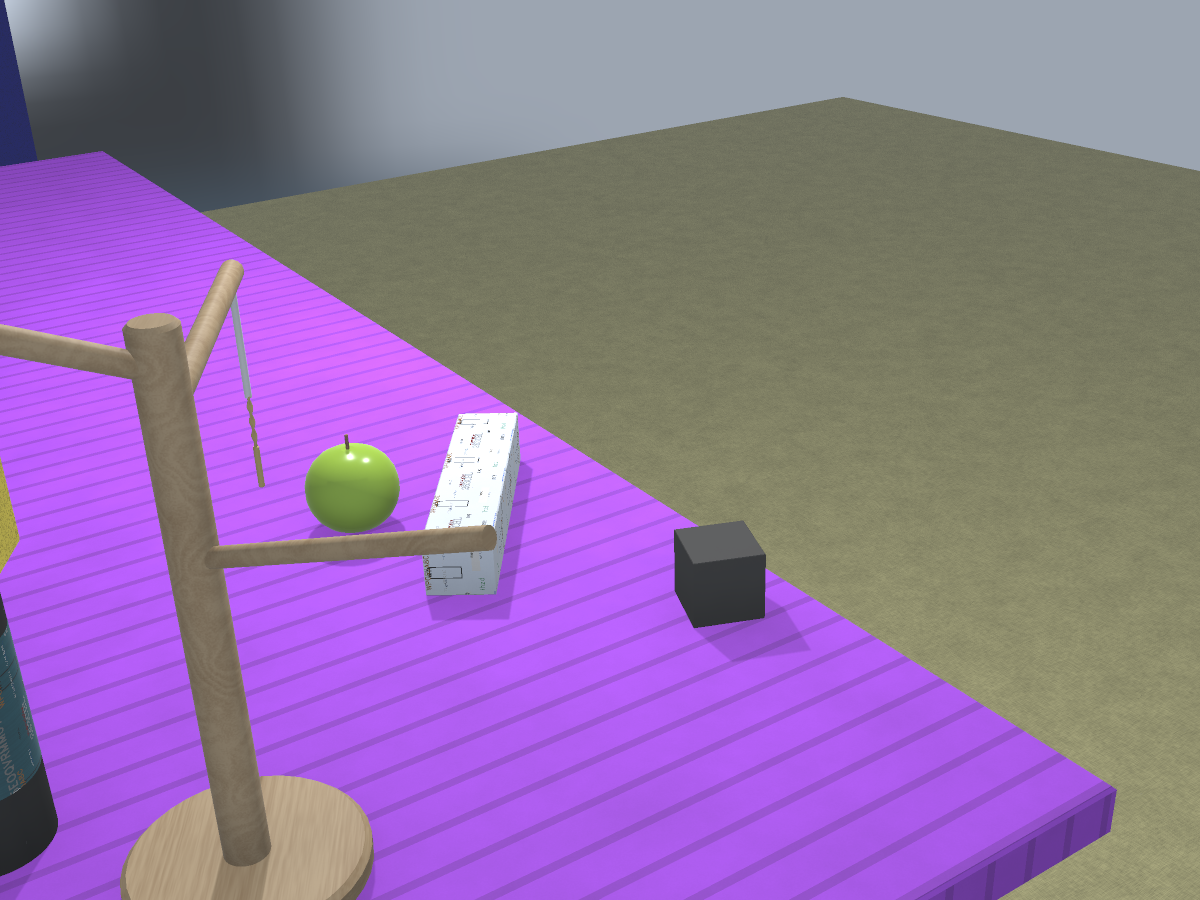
- depth from camera for the block @ x=719, y=573
(in mm) Answer in a sentence.
- In this image, the depth of the block @ x=719, y=573 is roughly 799 millimeters.
- Please identify which of the spot at pixel x=994, y=511 and the spot at pixel x=265, y=667 is nearest the camera. Answer in a sentence.
- The spot at pixel x=994, y=511 and the spot at pixel x=265, y=667 differ in depth, and the closer of them is the spot at pixel x=265, y=667.
- Which one is less deep in the scene, the box @ x=474, y=501 or the spot at pixel x=358, y=812? Answer in a sentence.
- Between the box @ x=474, y=501 and the spot at pixel x=358, y=812, the one that comes first in depth is the spot at pixel x=358, y=812.
- Looking at this photo, is the spot at pixel x=154, y=432 or the spot at pixel x=630, y=412 farther from where the picture was taken? Answer in a sentence.
- For the spot at pixel x=154, y=432 versus the spot at pixel x=630, y=412, the deeper object is the spot at pixel x=630, y=412.
